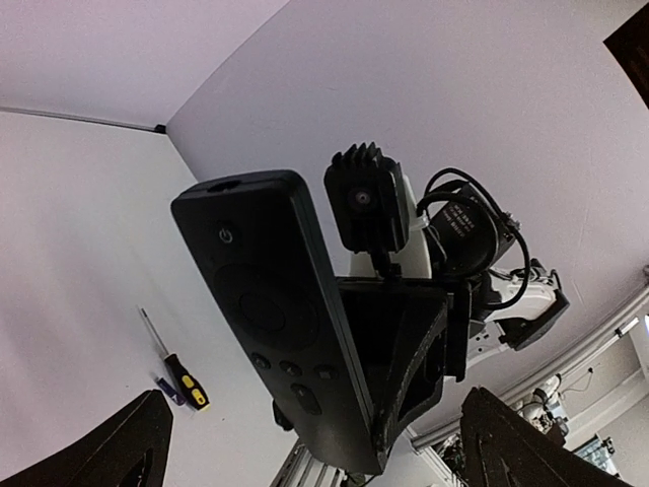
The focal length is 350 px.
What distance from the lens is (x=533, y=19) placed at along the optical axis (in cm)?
55.2

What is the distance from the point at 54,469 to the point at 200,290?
0.538m

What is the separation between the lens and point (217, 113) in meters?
0.794

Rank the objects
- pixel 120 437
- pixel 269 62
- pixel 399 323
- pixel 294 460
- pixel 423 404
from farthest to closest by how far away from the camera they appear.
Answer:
1. pixel 269 62
2. pixel 294 460
3. pixel 399 323
4. pixel 423 404
5. pixel 120 437

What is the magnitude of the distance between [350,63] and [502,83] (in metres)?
0.332

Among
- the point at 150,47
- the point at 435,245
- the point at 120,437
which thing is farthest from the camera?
the point at 150,47

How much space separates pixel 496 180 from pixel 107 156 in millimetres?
767

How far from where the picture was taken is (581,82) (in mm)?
543

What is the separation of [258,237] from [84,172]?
560 mm

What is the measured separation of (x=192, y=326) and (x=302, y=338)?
0.453 meters

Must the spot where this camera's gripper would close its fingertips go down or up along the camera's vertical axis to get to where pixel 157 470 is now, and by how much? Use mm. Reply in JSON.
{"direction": "down", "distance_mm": 17}

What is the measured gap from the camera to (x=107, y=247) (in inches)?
17.57

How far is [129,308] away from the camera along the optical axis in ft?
1.362

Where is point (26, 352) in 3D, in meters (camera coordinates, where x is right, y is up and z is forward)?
(-0.299, -0.119, 0.257)

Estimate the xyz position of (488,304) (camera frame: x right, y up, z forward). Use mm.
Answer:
(163, -64, 295)

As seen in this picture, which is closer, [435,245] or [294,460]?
[435,245]

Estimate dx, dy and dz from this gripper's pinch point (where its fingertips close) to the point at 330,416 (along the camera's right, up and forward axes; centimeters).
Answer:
(0.6, -1.3, 2.2)

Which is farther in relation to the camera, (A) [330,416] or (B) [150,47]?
(B) [150,47]

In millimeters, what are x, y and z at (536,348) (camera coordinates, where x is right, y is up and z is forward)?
(505, -253, 649)

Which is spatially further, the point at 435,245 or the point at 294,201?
the point at 435,245

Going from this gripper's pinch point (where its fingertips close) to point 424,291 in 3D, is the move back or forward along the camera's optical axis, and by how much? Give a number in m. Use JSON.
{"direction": "forward", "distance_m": 0.082}

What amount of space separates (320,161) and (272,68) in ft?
0.846

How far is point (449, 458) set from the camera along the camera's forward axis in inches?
87.50

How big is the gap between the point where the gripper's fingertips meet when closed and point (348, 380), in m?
0.015

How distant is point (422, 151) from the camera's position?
2.216ft

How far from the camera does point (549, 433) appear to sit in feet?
7.010

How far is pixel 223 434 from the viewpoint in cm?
40.2
